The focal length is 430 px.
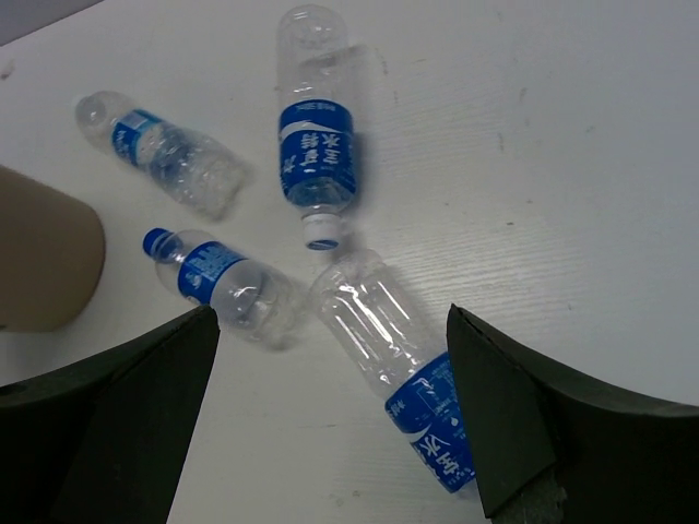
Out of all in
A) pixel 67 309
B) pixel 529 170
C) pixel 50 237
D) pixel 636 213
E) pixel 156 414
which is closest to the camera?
pixel 156 414

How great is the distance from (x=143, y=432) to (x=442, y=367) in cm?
20.6

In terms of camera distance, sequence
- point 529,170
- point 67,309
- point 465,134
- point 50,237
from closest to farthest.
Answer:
point 529,170 < point 465,134 < point 50,237 < point 67,309

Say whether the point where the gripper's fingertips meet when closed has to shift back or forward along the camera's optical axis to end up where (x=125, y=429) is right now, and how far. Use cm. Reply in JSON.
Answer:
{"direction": "back", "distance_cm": 6.0}

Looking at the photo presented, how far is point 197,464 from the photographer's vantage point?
1.229ft

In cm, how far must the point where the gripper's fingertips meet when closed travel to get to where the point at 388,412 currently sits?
16.6

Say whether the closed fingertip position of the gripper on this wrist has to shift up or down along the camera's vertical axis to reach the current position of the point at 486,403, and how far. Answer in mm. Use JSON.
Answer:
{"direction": "down", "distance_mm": 17}

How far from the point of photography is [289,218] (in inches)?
15.49

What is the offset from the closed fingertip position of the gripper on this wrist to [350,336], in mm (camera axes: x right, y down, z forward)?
(6, 36, 182)

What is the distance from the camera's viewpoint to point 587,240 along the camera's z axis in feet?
0.994

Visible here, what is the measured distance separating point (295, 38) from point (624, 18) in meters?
0.262

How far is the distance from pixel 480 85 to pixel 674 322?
22.9cm

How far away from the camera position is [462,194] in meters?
0.341

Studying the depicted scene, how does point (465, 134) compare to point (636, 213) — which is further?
point (465, 134)

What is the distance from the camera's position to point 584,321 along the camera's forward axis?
0.293 metres

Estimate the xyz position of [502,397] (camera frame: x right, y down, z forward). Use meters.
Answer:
(0.034, 0.029, 0.096)

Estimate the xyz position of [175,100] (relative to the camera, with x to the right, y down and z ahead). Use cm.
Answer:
(-19.6, -18.8, 47.7)

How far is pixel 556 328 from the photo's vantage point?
298 millimetres

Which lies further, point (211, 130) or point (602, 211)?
point (211, 130)

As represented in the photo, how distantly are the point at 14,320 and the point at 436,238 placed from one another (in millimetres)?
405

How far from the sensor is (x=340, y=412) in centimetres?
34.0

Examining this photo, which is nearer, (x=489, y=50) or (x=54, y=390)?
(x=54, y=390)

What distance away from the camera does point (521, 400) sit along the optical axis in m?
0.086

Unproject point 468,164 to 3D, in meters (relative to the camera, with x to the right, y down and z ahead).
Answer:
(0.095, -0.084, 0.345)

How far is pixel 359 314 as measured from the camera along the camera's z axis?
1.087 ft

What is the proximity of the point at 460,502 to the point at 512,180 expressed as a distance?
0.239 meters

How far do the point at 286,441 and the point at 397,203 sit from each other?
21.7 cm
